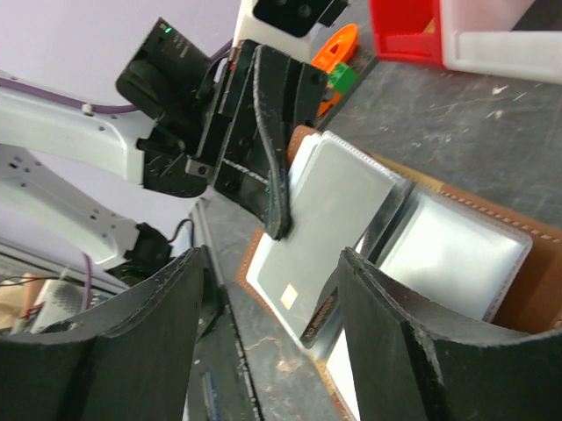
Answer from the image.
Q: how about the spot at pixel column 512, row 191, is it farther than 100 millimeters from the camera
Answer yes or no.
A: Yes.
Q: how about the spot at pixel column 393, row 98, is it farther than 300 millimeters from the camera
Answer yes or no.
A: Yes.
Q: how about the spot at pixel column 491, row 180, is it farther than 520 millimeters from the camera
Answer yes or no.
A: No.
